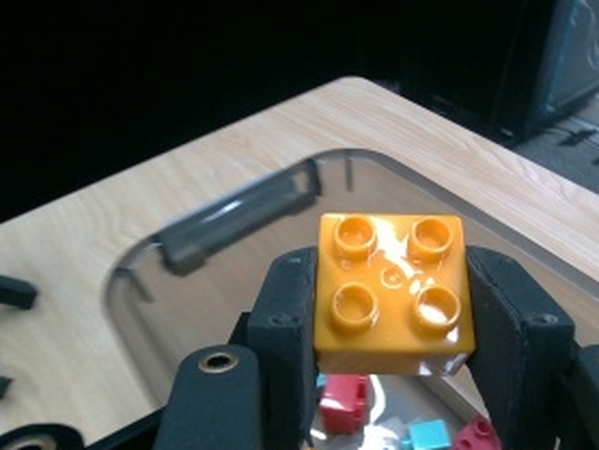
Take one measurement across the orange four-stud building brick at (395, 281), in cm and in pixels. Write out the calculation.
Physical size ≈ 3.5 cm
Edge pixels: (395, 216), (395, 373)
Apparent size = 373 − 216 = 157 px
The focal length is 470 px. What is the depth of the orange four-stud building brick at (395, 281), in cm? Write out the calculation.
Depth = focal length × physical size ÷ apparent size = 470 × 3.5 ÷ 157 = 10.5 cm
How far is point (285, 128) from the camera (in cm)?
53.4
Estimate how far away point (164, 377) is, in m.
0.17
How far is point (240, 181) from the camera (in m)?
0.47
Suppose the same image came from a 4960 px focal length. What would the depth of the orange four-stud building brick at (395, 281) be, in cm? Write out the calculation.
Depth = focal length × physical size ÷ apparent size = 4960 × 3.5 ÷ 157 = 110.6 cm
